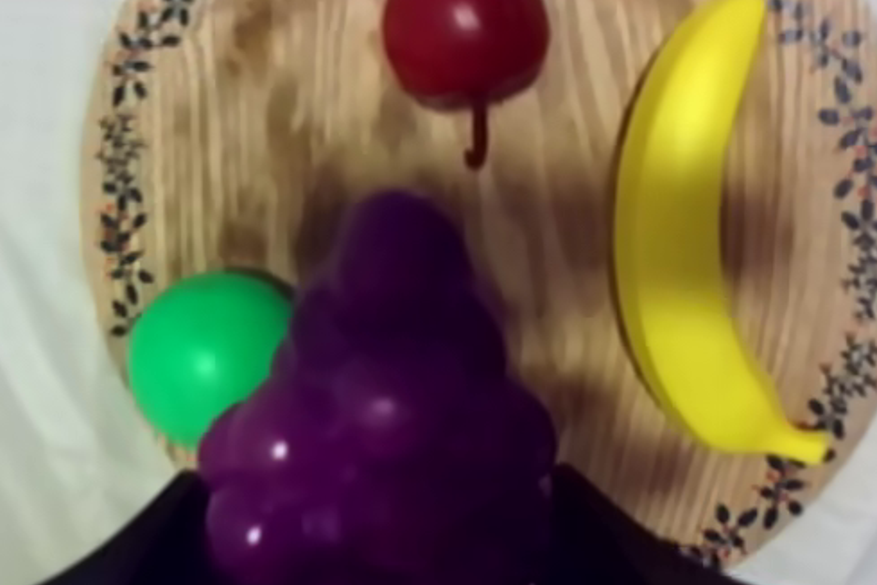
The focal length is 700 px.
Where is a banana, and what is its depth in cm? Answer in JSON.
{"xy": [689, 243], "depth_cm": 18.8}
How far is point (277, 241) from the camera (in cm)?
26.8
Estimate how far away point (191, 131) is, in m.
0.261
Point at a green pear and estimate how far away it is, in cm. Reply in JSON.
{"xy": [196, 354], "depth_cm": 22.7}
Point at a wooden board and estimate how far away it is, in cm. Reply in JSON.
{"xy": [277, 133], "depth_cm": 25.6}
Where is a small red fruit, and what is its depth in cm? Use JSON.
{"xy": [463, 38], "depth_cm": 18.3}
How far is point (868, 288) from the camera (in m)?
0.190
